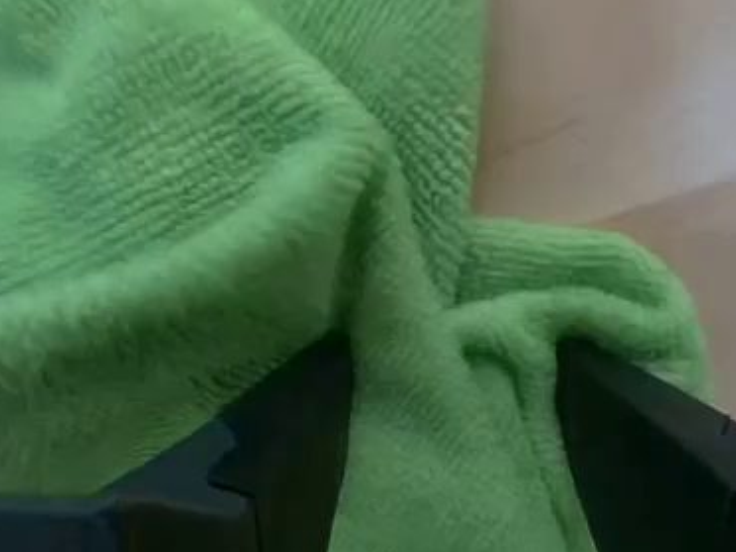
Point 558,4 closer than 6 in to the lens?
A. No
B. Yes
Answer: B. Yes
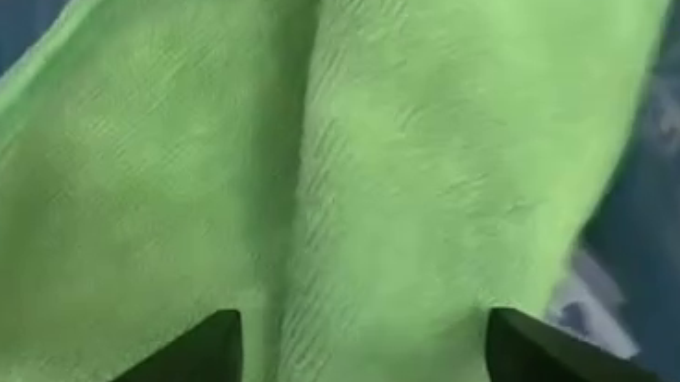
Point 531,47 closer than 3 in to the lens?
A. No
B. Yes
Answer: A. No
